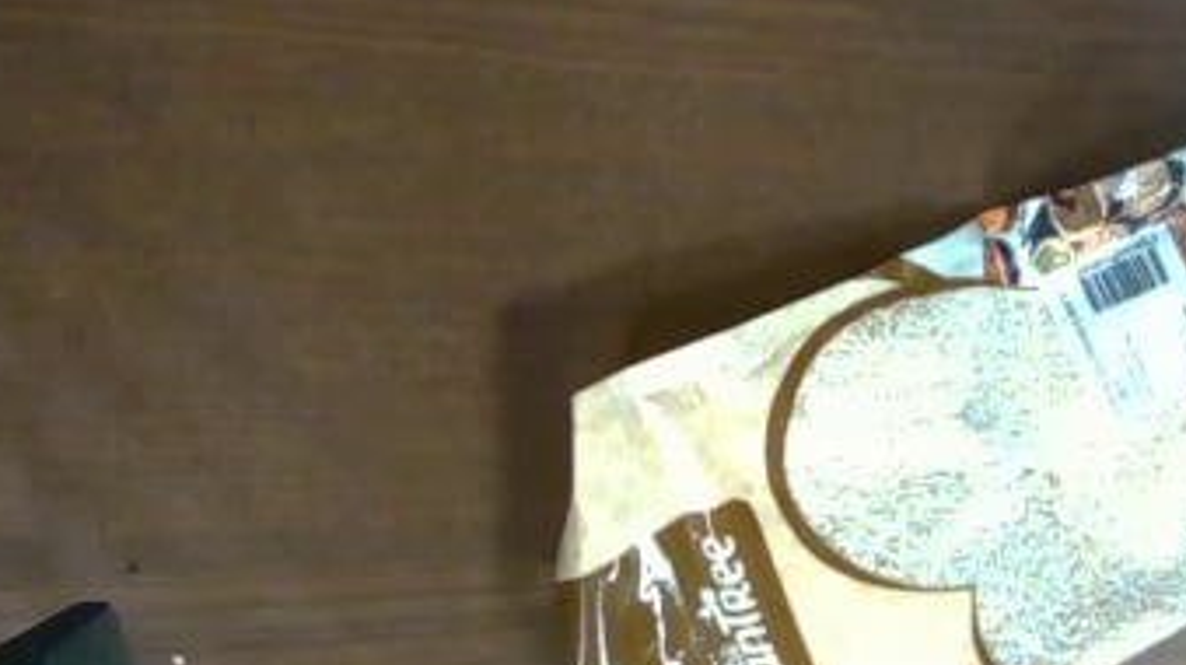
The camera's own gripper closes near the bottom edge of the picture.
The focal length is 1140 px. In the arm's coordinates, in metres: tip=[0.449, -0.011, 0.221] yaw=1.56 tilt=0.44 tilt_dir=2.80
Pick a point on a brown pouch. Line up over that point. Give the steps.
Brown pouch: at (925, 488)
Going straight down, the gripper lands at: (579, 344)
Gap right in the picture ≈ 0.098 m
Gap up in the picture ≈ -0.040 m
Picture right, in the arm's axes = (cos(yaw), sin(yaw)) = (cos(1.56), sin(1.56)) = (0.011, 1.000)
Picture up, in the arm's axes = (-sin(yaw), cos(yaw)) = (-1.000, 0.011)
Move = gap right · picture right + gap up · picture up = 0.098 · (0.011, 1.000) + (-0.040) · (-1.000, 0.011) = (0.041, 0.098) m
New position = tip + move = (0.449, -0.011) + (0.041, 0.098) = (0.490, 0.087) m
Distance to move = √(0.041² + 0.098²) = 0.106 m
Lined up before the move (within 0.02 m)? 0.106 ≥ 0.02, so no
